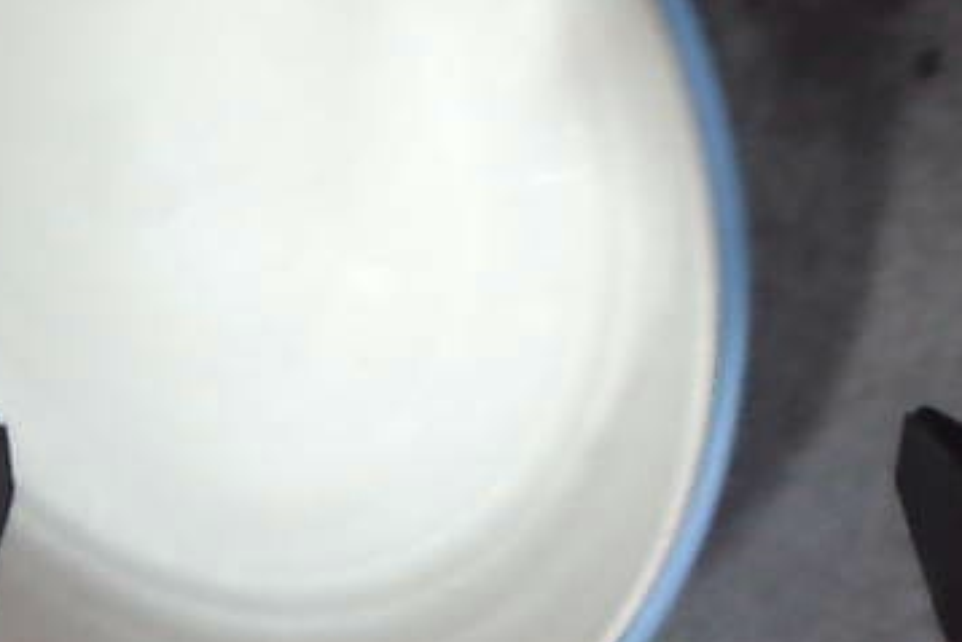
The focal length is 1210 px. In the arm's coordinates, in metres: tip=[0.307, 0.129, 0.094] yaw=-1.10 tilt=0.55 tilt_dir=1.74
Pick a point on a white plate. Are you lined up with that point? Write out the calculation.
White plate: pixel (167, 138)
Going straight down, the gripper lands at: (671, 292)
Error right in the image ≈ -0.092 m
Error up in the image ≈ 0.013 m
Image right, in the arm's axes = (cos(yaw), sin(yaw)) = (cos(-1.10), sin(-1.10)) = (0.454, -0.891)
Image up, in the arm's axes = (-sin(yaw), cos(yaw)) = (0.891, 0.454)
Move = error right * image right + error up * image up = -0.092 * (0.454, -0.891) + 0.013 * (0.891, 0.454) = (-0.030, 0.088) m
Target = tip + move = (0.307, 0.129) + (-0.030, 0.088) = (0.277, 0.217) m
Length of the move = sqrt((-0.030)^2 + 0.088^2) = 0.093 m
Lined up (within 0.02 m)? 0.093 >= 0.02, so no
